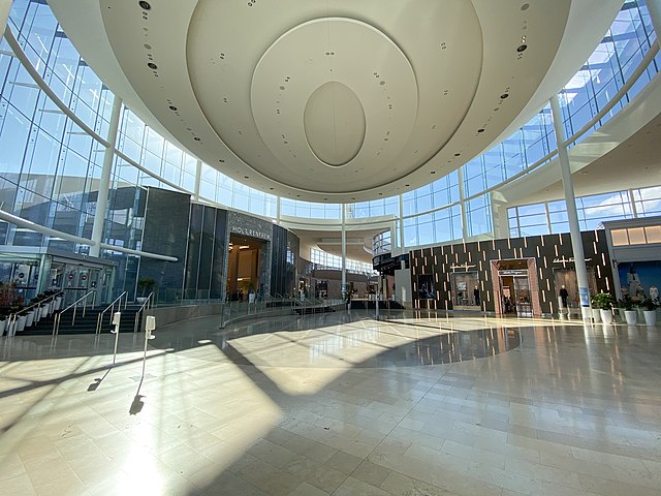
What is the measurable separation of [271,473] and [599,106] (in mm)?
20324

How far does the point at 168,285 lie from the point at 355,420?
60.5 ft

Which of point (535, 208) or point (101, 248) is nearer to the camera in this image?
point (101, 248)

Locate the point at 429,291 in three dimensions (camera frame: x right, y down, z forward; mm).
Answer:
(7967, 3546, 23234)

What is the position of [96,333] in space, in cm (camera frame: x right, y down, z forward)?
(-810, 295, 996)

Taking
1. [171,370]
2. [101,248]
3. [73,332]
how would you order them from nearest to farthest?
[171,370]
[73,332]
[101,248]

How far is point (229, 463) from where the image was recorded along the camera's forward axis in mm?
2393

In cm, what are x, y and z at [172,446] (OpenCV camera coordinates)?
(-145, 183, 265)

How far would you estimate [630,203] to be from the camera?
20.5 meters

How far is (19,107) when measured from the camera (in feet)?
37.4

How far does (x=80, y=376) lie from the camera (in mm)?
4922

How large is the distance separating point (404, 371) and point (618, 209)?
2546cm

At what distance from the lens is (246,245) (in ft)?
84.2

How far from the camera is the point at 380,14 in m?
7.85

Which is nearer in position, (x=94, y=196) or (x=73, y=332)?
(x=73, y=332)

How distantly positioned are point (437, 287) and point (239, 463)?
22353 millimetres

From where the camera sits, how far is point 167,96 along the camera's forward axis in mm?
9828

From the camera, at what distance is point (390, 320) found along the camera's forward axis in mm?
14742

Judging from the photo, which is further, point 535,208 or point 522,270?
point 535,208

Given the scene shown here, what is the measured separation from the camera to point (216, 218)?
20562 mm

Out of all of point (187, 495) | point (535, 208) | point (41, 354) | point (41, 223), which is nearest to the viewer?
point (187, 495)

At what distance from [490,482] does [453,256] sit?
2143cm

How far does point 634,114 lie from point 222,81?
15.5m
